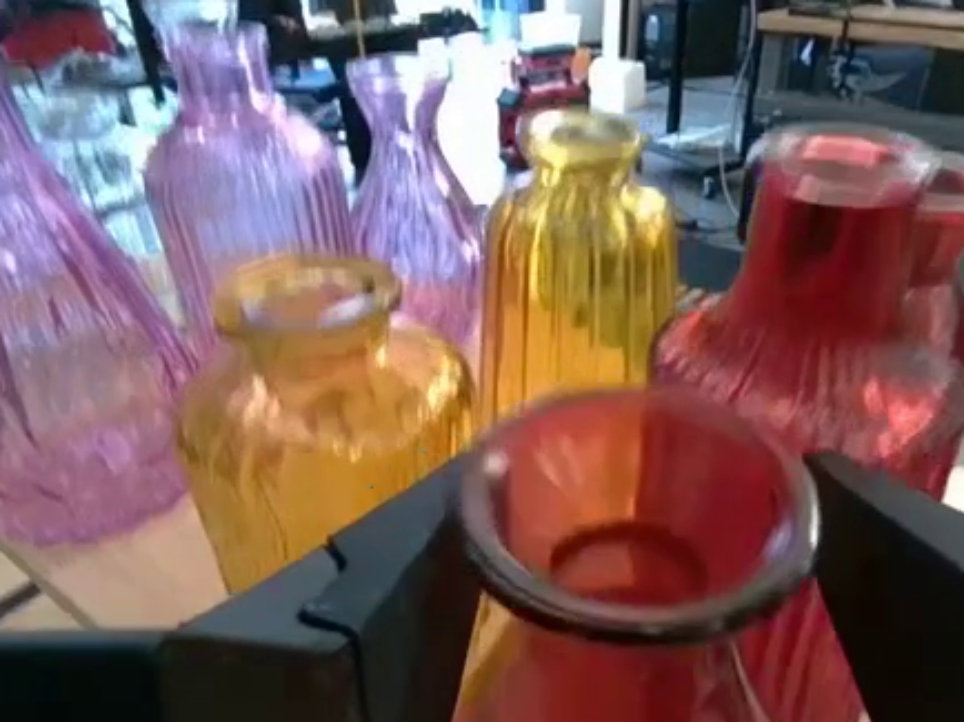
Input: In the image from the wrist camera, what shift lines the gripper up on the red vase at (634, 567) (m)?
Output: 0.004 to the left, 0.005 down
